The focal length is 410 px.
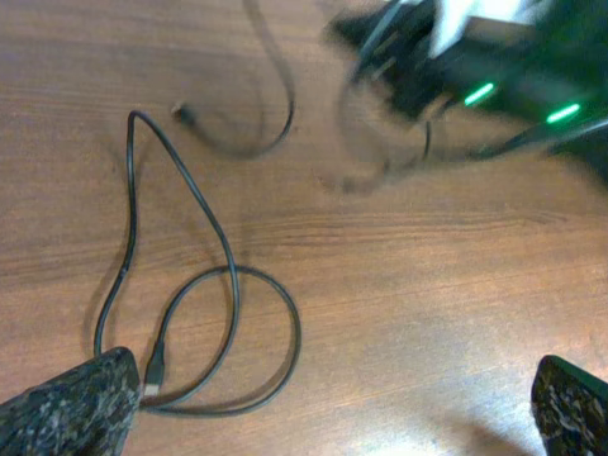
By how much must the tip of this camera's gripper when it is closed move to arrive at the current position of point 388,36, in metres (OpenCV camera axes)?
(0.056, -0.180, 0.213)

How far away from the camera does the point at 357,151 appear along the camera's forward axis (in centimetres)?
55.1

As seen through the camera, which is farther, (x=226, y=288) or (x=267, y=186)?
(x=267, y=186)

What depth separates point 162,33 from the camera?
0.53 metres

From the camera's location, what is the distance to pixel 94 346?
0.38 meters

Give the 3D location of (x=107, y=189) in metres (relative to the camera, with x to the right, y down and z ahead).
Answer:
(-0.200, -0.039, 0.440)

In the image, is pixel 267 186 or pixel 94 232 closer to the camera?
pixel 94 232

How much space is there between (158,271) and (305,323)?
159 millimetres

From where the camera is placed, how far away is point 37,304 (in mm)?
384

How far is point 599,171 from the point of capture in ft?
0.79

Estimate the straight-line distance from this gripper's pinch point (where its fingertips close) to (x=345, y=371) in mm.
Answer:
364

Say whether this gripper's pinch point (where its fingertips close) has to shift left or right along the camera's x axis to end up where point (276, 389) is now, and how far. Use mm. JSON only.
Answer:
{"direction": "left", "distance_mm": 34}

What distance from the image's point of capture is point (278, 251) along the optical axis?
18.36 inches

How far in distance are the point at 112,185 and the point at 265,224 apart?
0.16 m

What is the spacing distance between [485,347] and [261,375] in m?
0.28

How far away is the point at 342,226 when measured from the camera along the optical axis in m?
0.50

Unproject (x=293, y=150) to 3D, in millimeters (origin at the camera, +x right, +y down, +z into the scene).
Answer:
(-12, -98, 522)

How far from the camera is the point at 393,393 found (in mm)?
442

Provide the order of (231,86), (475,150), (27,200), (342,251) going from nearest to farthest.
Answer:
(27,200) < (342,251) < (231,86) < (475,150)

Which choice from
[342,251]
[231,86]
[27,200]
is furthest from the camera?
[231,86]

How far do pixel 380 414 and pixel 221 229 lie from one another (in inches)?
10.28

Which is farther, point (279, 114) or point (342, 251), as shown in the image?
point (279, 114)

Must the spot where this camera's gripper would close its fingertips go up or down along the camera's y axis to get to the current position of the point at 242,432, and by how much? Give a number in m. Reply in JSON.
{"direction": "down", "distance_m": 0.157}

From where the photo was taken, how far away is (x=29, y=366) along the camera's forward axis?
0.37 m

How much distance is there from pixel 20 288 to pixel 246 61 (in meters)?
0.36

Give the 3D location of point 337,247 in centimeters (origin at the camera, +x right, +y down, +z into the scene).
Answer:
(4.1, 2.3, 48.9)

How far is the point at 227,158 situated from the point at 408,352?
308mm
